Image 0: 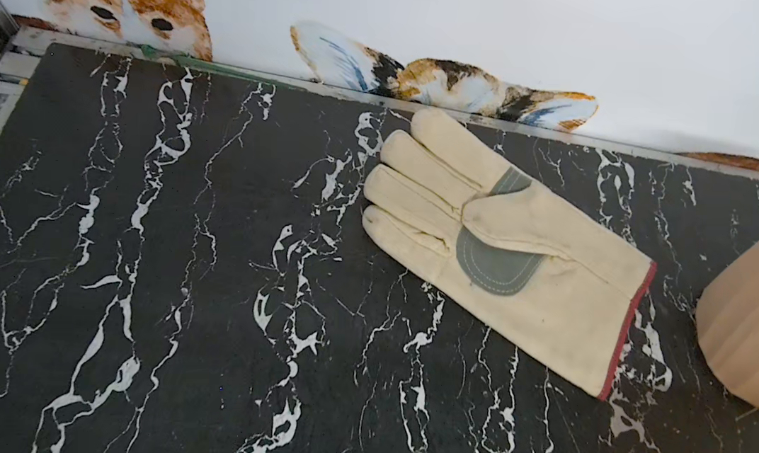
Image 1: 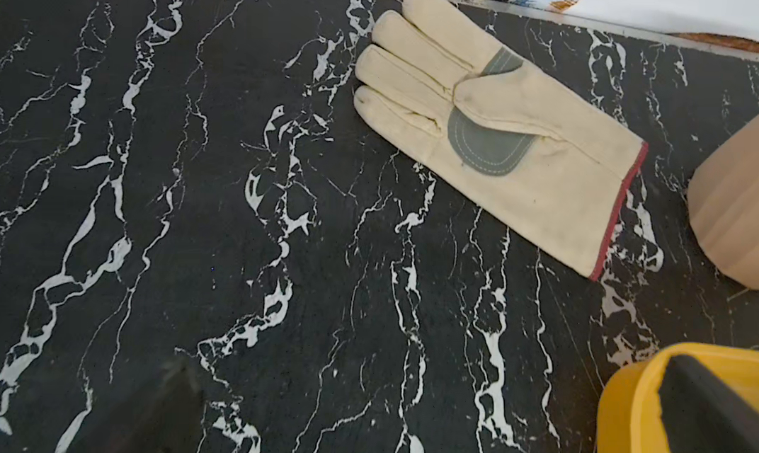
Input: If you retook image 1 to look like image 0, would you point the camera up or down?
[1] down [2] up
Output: 2
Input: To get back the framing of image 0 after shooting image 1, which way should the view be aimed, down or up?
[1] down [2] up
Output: 2
